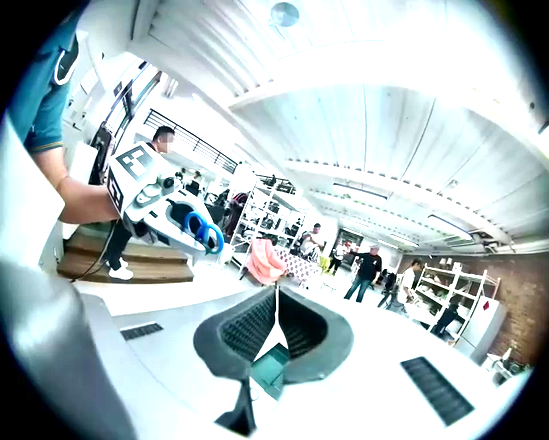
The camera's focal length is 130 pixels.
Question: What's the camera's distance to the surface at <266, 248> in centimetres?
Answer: roughly 447 cm

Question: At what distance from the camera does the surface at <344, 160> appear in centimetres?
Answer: roughly 372 cm

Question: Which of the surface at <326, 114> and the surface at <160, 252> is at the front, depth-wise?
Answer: the surface at <326, 114>

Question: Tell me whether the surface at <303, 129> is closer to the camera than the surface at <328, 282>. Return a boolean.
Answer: true

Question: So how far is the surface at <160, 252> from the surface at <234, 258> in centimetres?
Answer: roughly 249 cm

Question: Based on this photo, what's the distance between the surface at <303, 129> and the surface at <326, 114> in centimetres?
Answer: roughly 88 cm

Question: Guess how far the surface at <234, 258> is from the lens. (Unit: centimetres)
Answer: roughly 465 cm

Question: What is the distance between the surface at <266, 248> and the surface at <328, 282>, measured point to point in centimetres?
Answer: roughly 250 cm

